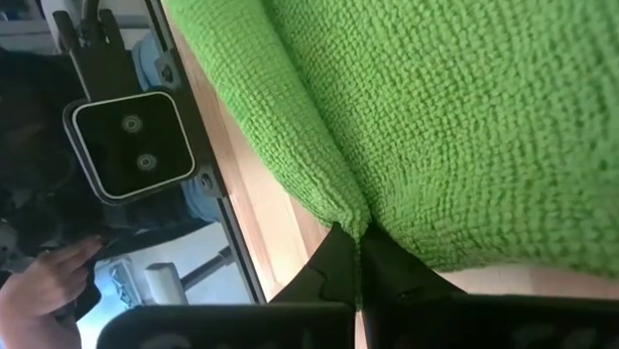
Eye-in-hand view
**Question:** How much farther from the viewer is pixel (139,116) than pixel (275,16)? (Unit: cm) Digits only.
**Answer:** 3.7

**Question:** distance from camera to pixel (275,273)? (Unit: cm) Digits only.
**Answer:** 17.2

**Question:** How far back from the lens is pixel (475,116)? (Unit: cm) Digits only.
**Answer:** 8.1

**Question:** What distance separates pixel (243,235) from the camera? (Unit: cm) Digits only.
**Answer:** 18.3

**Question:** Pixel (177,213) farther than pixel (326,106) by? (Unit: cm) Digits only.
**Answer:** 59.4

